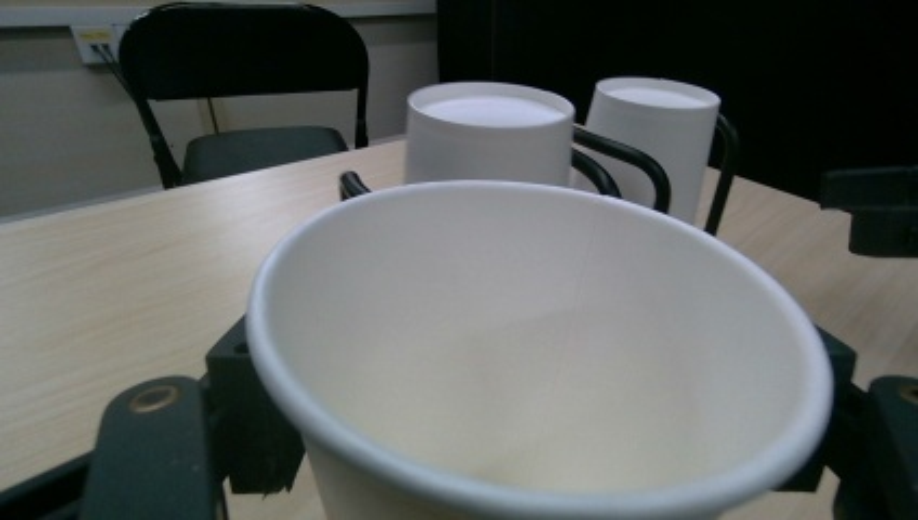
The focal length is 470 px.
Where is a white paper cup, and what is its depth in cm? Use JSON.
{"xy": [488, 128], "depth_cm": 13.3}
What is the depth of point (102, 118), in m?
1.22
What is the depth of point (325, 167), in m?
0.50
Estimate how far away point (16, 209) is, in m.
1.20
